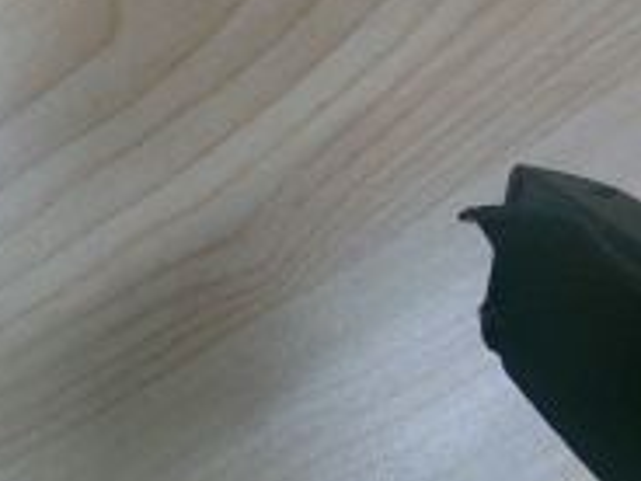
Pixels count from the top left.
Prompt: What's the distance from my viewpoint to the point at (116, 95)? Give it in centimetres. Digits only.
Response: 16.8

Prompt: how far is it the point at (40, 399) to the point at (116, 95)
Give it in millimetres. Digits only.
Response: 70

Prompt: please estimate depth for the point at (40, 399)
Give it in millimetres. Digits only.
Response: 155

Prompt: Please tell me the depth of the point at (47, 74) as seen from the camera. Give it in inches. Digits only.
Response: 6.5

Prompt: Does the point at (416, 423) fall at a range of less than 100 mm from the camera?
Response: no

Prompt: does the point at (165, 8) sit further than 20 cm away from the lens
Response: no

